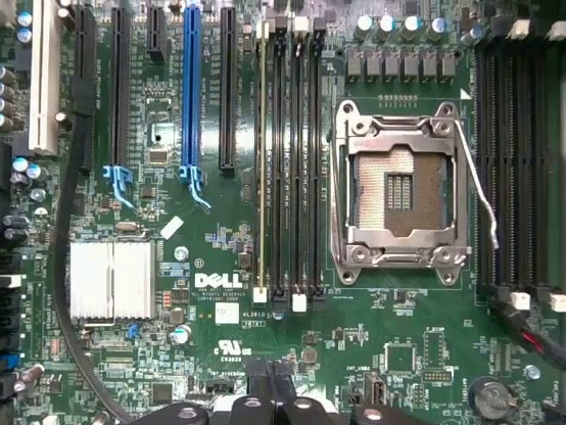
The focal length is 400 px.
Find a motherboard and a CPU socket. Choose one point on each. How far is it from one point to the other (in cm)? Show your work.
Motherboard: pixel (285, 203), depth: about 22.4 cm
CPU socket: pixel (398, 169), depth: about 22.2 cm
Offset across the image: about 6.6 cm
Depth offset = 22.4 - 22.2 = 0.2 cm
Straight-line distance = sqrt(offset across the image^2 + depth offset^2) = sqrt(6.6^2 + 0.2^2) = 6.6 cm
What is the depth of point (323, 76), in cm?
22.7
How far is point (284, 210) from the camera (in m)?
0.223
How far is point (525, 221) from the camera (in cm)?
21.9
